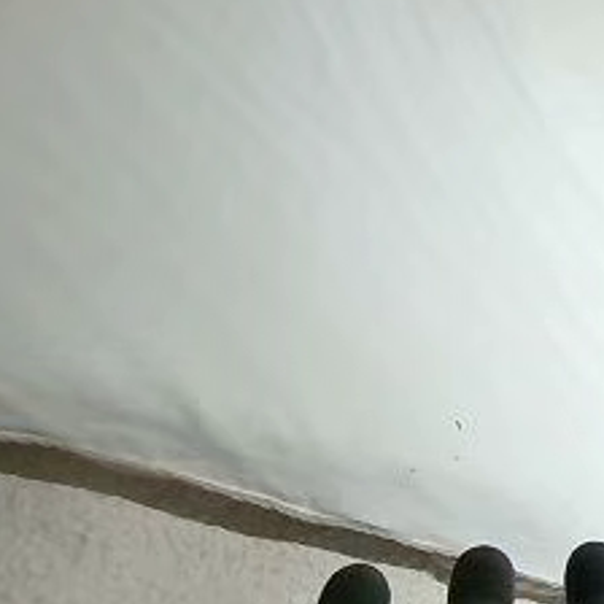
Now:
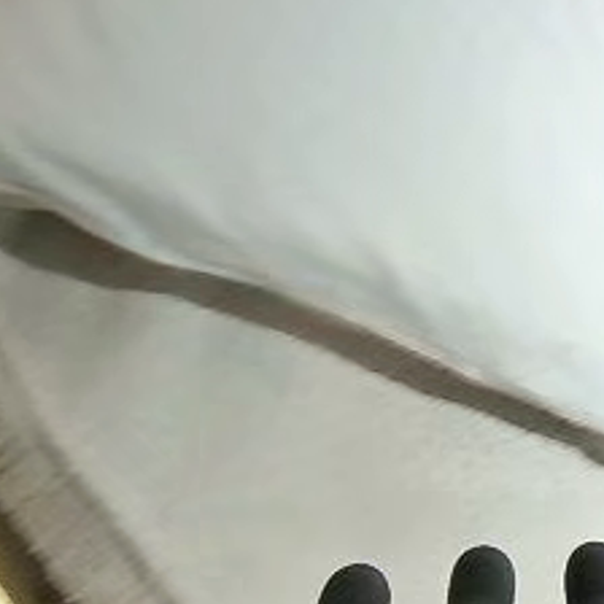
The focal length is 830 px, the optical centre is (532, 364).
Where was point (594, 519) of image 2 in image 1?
out of view
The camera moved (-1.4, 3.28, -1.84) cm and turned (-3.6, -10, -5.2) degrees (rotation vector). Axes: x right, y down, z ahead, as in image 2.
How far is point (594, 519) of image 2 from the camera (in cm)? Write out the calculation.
Match in image 1: out of view, so can't triangulate
Depth by eye: about 48.0 cm
